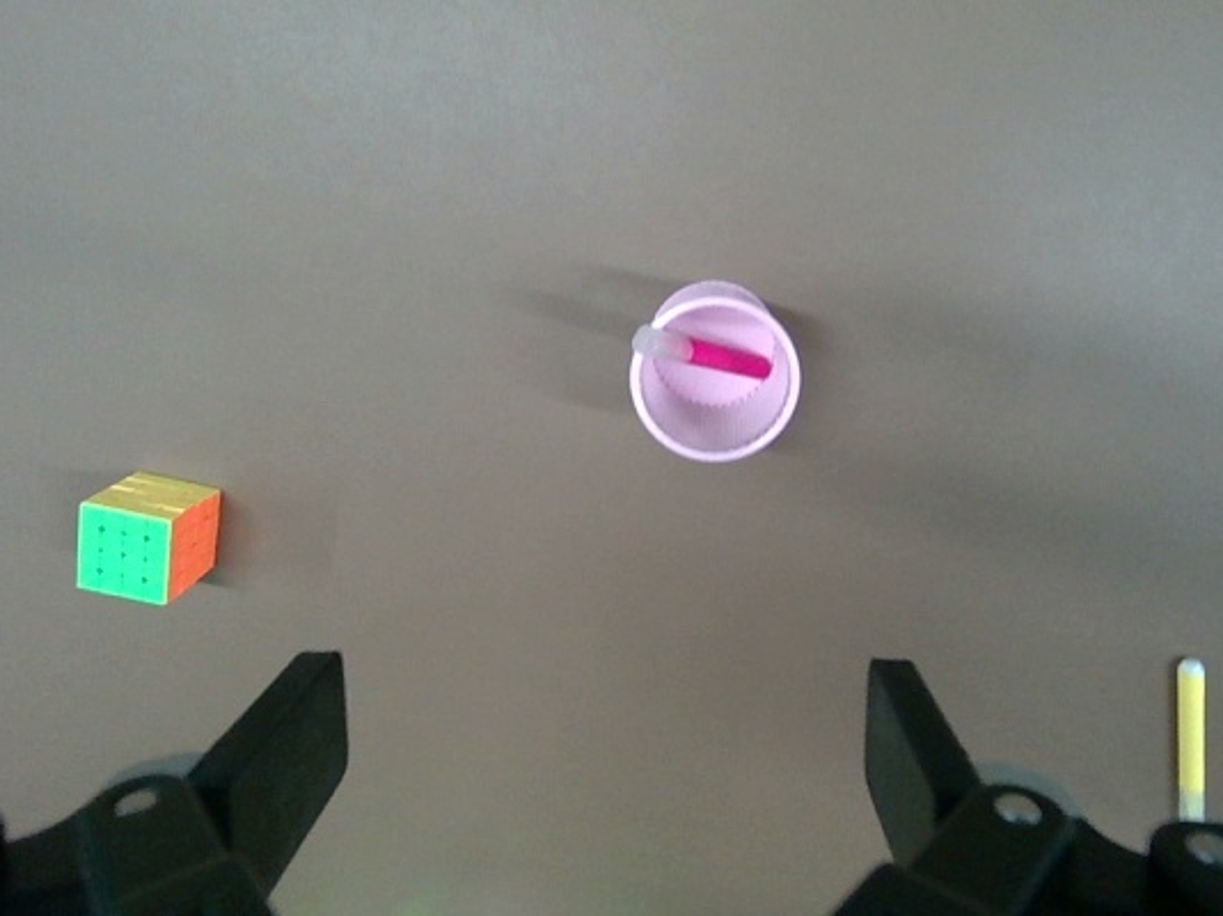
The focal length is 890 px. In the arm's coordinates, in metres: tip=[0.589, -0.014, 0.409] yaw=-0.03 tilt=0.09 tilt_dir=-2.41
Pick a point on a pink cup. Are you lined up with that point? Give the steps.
Pink cup: pixel (708, 413)
Going straight down, the gripper lands at: (687, 377)
Error right in the picture ≈ 0.014 m
Error up in the picture ≈ -0.021 m
Picture right, in the arm's axes = (cos(yaw), sin(yaw)) = (cos(-0.03), sin(-0.03)) = (1.000, -0.030)
Picture up, in the arm's axes = (-sin(yaw), cos(yaw)) = (0.030, 1.000)
Move = error right × picture right + error up × picture up = 0.014 × (1.000, -0.030) + (-0.021) × (0.030, 1.000) = (0.013, -0.021) m
Target = tip + move = (0.589, -0.014) + (0.013, -0.021) = (0.602, -0.035) m
Length of the move = √(0.013² + (-0.021)²) = 0.025 m
Lined up (within 0.02 m)? 0.025 ≥ 0.02, so no
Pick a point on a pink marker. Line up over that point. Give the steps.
Pink marker: pixel (651, 342)
Going straight down, the gripper lands at: (687, 377)
Error right in the picture ≈ -0.014 m
Error up in the picture ≈ 0.035 m
Picture right, in the arm's axes = (cos(yaw), sin(yaw)) = (cos(-0.03), sin(-0.03)) = (1.000, -0.030)
Picture up, in the arm's axes = (-sin(yaw), cos(yaw)) = (0.030, 1.000)
Move = error right × picture right + error up × picture up = -0.014 × (1.000, -0.030) + 0.035 × (0.030, 1.000) = (-0.013, 0.035) m
Target = tip + move = (0.589, -0.014) + (-0.013, 0.035) = (0.576, 0.021) m
Length of the move = √((-0.013)² + 0.035²) = 0.037 m
Lined up to begin with (within 0.02 m)? 0.037 ≥ 0.02, so no
